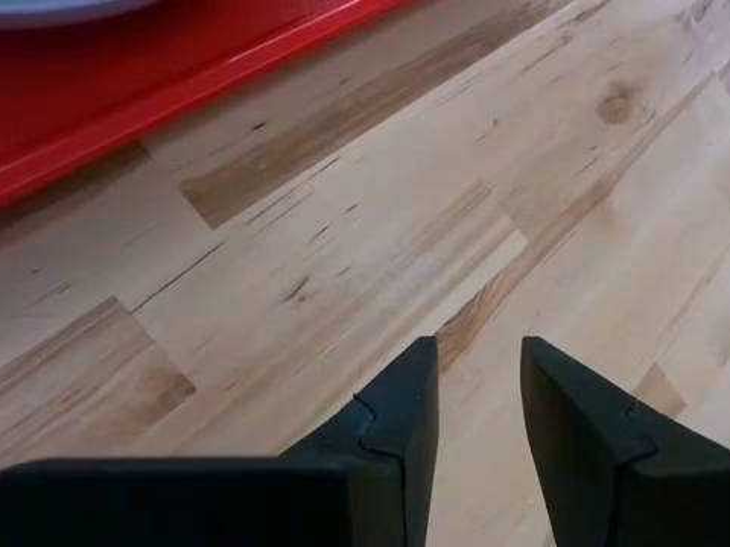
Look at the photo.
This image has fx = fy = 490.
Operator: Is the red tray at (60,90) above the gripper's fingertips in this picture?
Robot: Yes.
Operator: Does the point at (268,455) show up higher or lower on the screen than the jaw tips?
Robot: The point at (268,455) is lower in the camera image.
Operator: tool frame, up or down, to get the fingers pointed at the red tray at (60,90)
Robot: Shift up.
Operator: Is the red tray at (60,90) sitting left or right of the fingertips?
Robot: Left, that's it.
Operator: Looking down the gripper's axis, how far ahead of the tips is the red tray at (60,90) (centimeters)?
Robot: 8.9 cm ahead.
